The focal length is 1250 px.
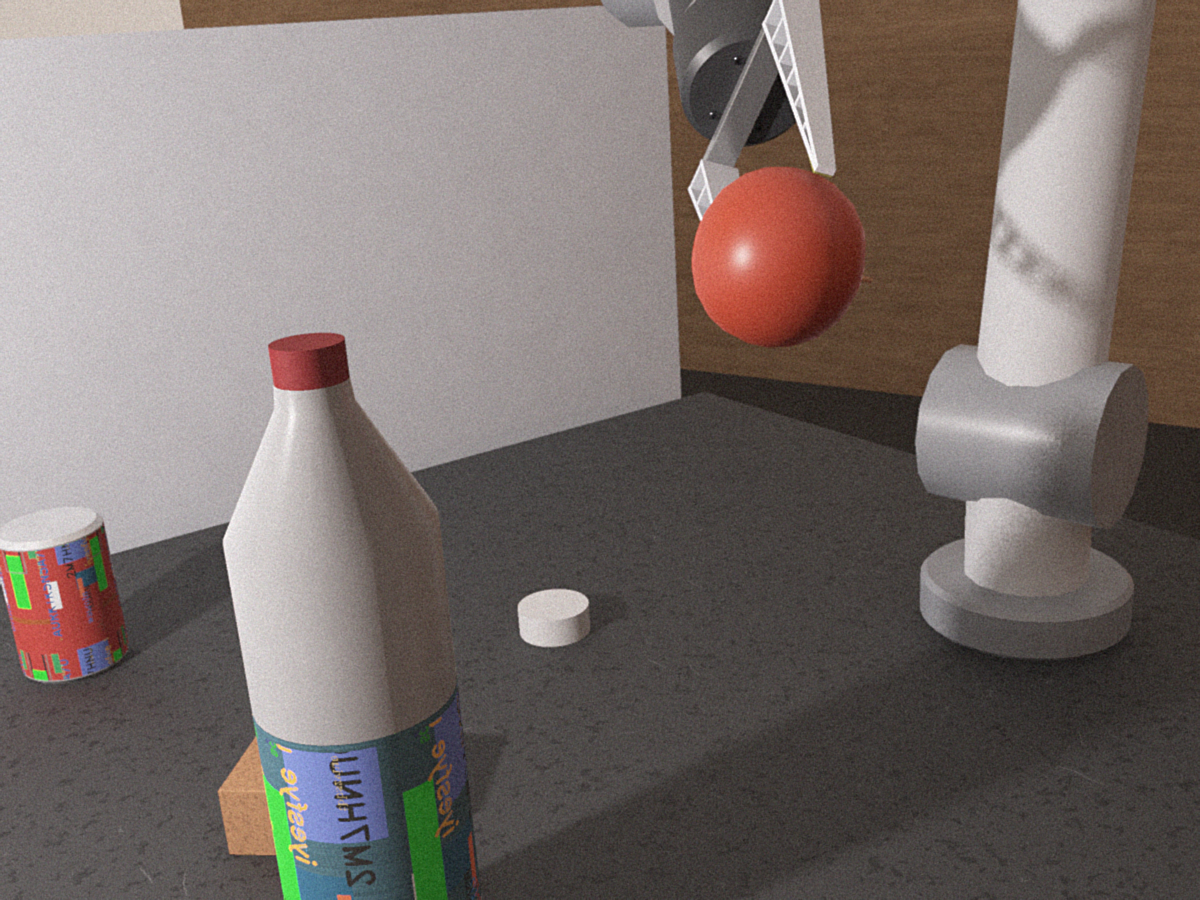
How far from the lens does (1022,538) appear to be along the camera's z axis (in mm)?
841

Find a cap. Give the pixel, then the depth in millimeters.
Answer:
(554,617), 898 millimeters

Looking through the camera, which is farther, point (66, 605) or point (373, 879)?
point (66, 605)

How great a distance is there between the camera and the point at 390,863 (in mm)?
524

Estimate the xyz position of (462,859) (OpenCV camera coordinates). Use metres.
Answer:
(-0.061, 0.181, 0.553)

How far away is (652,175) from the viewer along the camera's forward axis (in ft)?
4.743

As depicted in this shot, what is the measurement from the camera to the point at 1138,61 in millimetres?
781

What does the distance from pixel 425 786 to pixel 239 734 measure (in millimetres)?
334

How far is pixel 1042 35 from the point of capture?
78.6cm

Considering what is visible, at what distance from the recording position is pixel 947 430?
840 millimetres

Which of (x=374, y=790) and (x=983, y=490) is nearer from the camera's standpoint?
(x=374, y=790)

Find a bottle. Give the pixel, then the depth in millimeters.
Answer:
(349, 648), 490 millimeters

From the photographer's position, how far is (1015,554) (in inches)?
33.34

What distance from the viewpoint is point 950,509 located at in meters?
1.098

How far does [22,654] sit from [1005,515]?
69.5 centimetres

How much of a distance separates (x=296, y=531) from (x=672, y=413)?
3.145ft

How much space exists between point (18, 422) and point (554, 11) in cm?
67.7

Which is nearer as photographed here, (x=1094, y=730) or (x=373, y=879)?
(x=373, y=879)

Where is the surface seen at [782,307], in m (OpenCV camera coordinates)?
(0.078, -0.061, 0.536)
